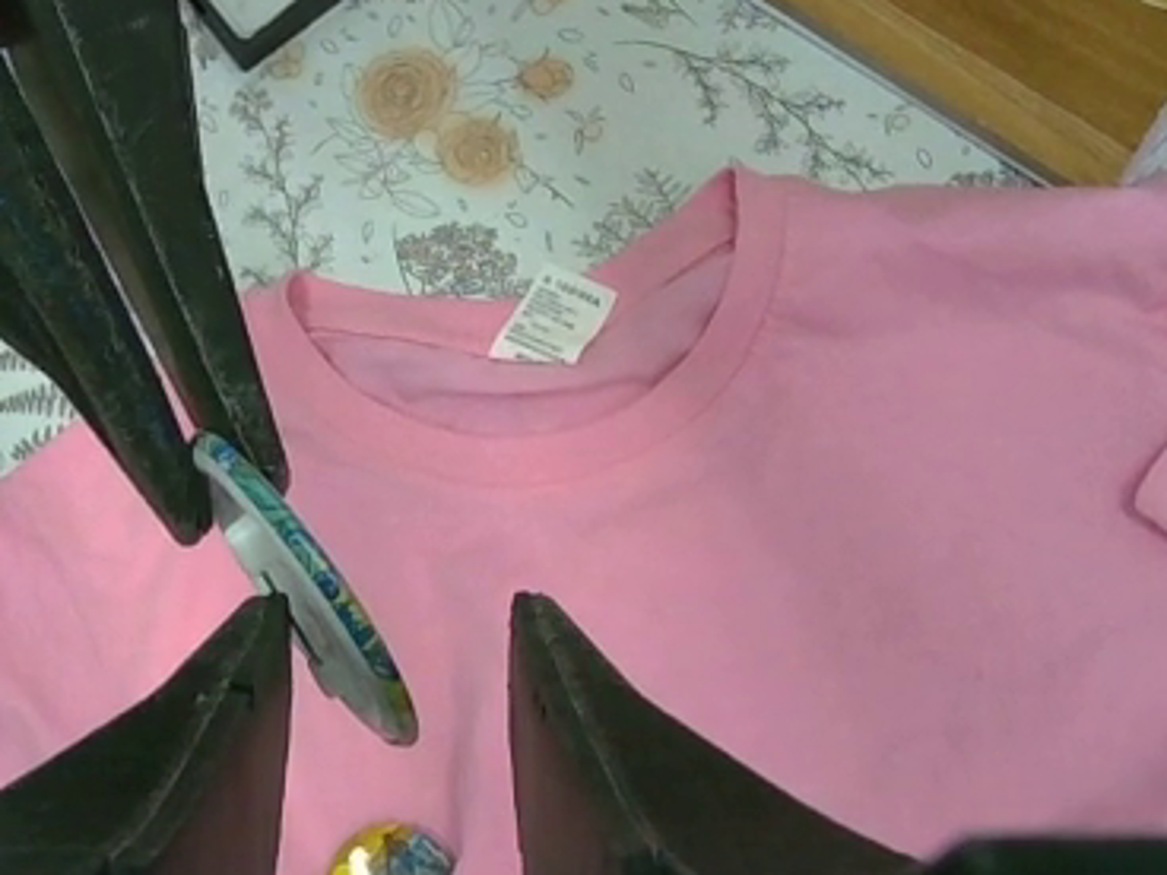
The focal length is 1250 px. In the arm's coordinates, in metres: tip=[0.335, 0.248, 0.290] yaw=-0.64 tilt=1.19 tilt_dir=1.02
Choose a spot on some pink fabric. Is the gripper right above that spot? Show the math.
Pink fabric: pixel (1000, 512)
Where the gripper would land: (401, 621)
Offset right in the image ≈ 0.134 m
Offset up in the image ≈ 0.078 m
Image right, in the arm's axes = (cos(yaw), sin(yaw)) = (cos(-0.64), sin(-0.64)) = (0.802, -0.597)
Image up, in the arm's axes = (-sin(yaw), cos(yaw)) = (0.597, 0.802)
Move = offset right · image right + offset up · image up = 0.134 · (0.802, -0.597) + 0.078 · (0.597, 0.802) = (0.154, -0.017) m
New position = tip + move = (0.335, 0.248) + (0.154, -0.017) = (0.489, 0.231) m
Distance to move = √(0.154² + (-0.017)²) = 0.155 m
Lined up (within 0.02 m)? 0.155 ≥ 0.02, so no
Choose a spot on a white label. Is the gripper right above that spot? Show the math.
White label: pixel (562, 305)
Where the gripper would land: (401, 621)
Offset right in the image ≈ -0.002 m
Offset up in the image ≈ 0.160 m
Image right, in the arm's axes = (cos(yaw), sin(yaw)) = (cos(-0.64), sin(-0.64)) = (0.802, -0.597)
Image up, in the arm's axes = (-sin(yaw), cos(yaw)) = (0.597, 0.802)
Move = offset right · image right + offset up · image up = -0.002 · (0.802, -0.597) + 0.160 · (0.597, 0.802) = (0.094, 0.130) m
New position = tip + move = (0.335, 0.248) + (0.094, 0.130) = (0.429, 0.378) m
Distance to move = √(0.094² + 0.130²) = 0.160 m
Lined up (within 0.02 m)? 0.160 ≥ 0.02, so no
